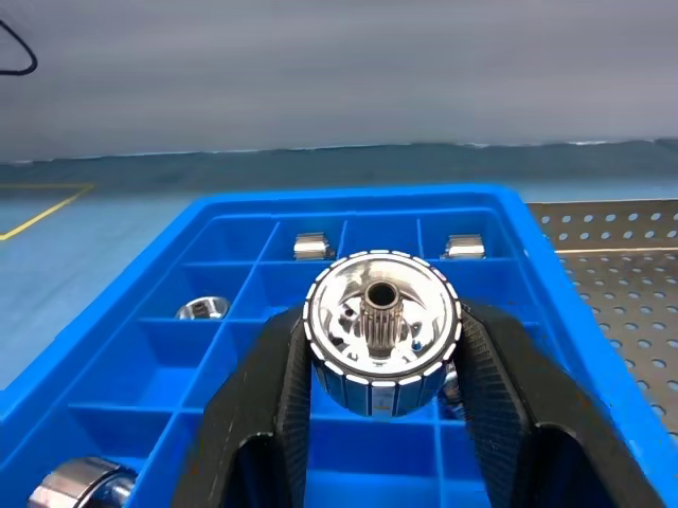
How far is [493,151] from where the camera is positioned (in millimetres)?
518

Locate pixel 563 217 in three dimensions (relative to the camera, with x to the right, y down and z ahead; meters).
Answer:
(0.177, -0.033, 0.326)

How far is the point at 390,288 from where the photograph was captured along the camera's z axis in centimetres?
9.1

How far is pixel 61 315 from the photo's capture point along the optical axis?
1.032 ft

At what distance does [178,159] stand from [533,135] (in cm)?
48.5

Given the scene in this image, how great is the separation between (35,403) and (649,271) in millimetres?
388

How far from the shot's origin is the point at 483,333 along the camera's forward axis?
7.8 centimetres

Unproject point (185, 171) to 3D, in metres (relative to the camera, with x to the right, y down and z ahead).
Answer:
(-0.204, -0.118, 0.557)

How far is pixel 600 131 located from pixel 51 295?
0.608m

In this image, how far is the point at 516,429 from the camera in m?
0.063

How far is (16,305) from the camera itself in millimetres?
334

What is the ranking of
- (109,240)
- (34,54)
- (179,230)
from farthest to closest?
(34,54), (109,240), (179,230)

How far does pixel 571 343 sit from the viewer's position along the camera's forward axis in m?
0.161

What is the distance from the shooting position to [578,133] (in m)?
0.507

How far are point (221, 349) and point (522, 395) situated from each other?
0.162 metres

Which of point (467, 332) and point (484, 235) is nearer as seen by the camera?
point (467, 332)

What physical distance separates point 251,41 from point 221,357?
43.5cm

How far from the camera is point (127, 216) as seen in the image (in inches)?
18.13

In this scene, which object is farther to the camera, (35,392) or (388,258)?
(35,392)

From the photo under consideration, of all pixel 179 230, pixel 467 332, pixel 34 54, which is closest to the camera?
pixel 467 332

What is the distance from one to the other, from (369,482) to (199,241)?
0.183 metres

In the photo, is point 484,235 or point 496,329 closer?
point 496,329

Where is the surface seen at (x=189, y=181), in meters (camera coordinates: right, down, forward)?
(-0.191, -0.100, 0.532)
